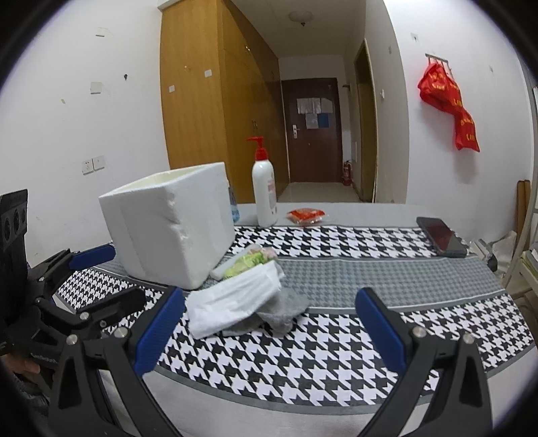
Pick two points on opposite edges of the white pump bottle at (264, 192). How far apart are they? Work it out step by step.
Actual span ≈ 20.0 cm
Opposite edges: (258, 136), (268, 227)
Span in pixels = √((268 − 258)² + (227 − 136)²) = 92 px
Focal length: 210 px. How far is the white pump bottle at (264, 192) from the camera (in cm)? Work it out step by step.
Distance from the camera = focal length × actual span ÷ span in pixels = 210 × 20.0 ÷ 92 = 45.7 cm
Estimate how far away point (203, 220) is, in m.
0.298
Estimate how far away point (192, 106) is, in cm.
132.5
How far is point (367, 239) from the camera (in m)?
0.367
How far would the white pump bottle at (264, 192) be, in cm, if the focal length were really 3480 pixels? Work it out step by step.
Distance from the camera = focal length × actual span ÷ span in pixels = 3480 × 20.0 ÷ 92 = 756.5 cm
